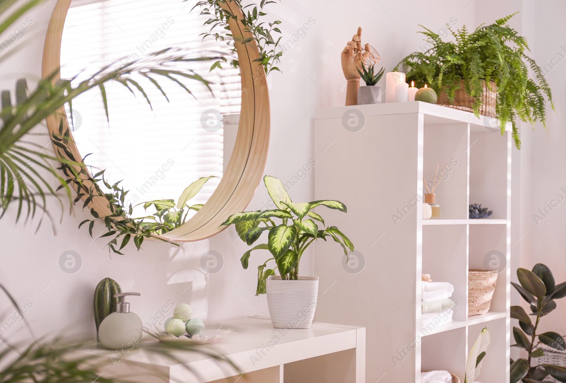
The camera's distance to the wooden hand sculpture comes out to 2.85 metres.
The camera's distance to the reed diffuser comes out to 2.91 metres.
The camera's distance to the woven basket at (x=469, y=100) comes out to 2.96 metres.
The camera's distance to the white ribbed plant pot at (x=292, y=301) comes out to 2.32 metres.
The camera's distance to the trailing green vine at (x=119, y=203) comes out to 2.14 metres.
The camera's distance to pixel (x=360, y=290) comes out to 2.71 metres.
